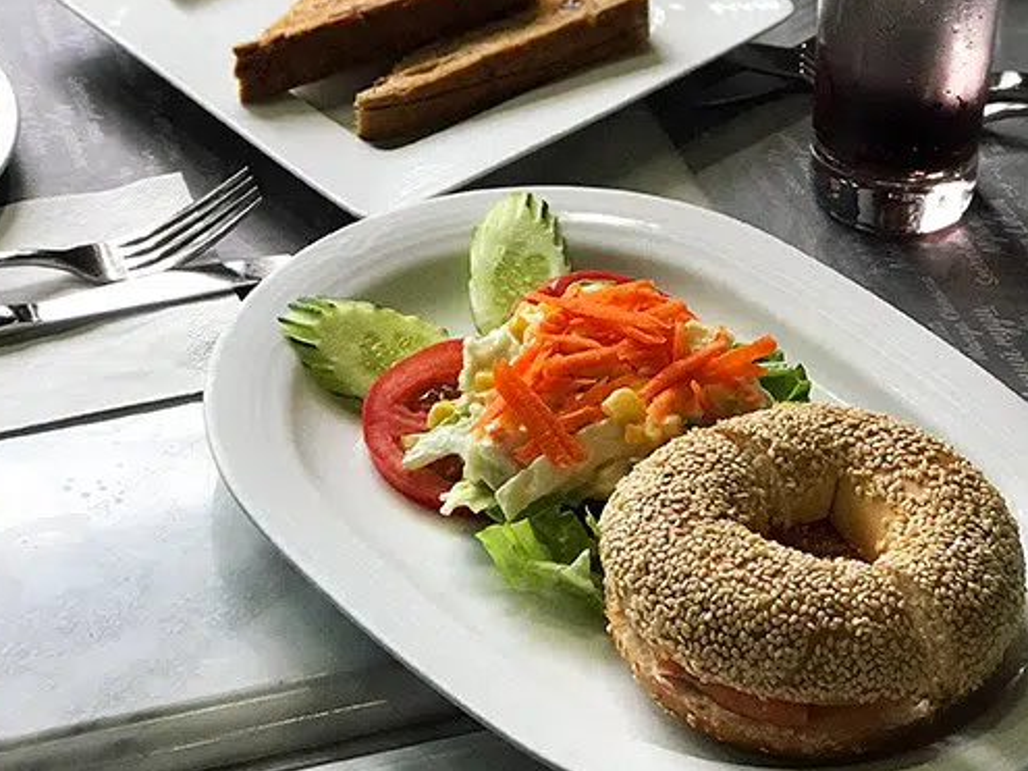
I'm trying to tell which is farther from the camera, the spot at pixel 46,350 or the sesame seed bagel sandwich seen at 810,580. spot at pixel 46,350
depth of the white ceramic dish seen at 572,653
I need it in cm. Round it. 97
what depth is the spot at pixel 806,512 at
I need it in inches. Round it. 39
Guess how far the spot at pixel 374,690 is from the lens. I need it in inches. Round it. 39
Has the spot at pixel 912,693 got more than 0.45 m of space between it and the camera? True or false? True
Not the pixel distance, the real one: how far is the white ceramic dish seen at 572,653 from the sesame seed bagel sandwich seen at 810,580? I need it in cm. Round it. 8
